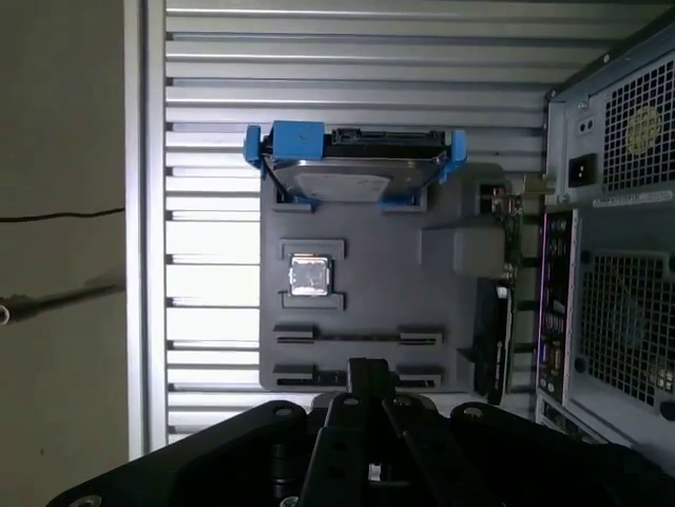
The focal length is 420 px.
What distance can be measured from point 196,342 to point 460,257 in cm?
25.9

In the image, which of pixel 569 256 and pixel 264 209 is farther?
pixel 264 209

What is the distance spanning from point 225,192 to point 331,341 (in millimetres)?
164

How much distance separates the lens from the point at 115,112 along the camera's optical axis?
1.154 metres

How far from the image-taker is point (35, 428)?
119.9 centimetres

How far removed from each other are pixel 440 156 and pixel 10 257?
4.503ft

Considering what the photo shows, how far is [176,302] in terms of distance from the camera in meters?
0.380

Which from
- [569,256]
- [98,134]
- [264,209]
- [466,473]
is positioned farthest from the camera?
[98,134]

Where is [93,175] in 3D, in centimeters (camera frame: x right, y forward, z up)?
(-68.9, 116.3, 23.2)

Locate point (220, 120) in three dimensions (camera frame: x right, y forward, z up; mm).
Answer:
(-105, 372, 123)

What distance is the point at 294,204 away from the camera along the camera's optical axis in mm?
333

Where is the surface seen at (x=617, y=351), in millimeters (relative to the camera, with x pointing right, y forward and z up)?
(184, 272, -61)

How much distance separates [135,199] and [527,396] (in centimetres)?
40.2

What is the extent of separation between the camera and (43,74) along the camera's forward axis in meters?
1.151

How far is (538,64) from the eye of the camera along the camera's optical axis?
37.1 centimetres

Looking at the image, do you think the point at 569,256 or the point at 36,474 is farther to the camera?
the point at 36,474

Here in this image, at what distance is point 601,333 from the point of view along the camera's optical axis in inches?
11.35

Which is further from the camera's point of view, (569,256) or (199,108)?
(199,108)

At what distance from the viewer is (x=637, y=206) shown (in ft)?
0.838

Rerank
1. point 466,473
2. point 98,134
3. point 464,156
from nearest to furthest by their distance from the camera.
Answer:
point 466,473
point 464,156
point 98,134

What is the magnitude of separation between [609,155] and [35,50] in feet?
4.695

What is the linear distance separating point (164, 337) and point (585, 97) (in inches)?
16.30

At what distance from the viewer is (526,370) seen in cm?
38.4
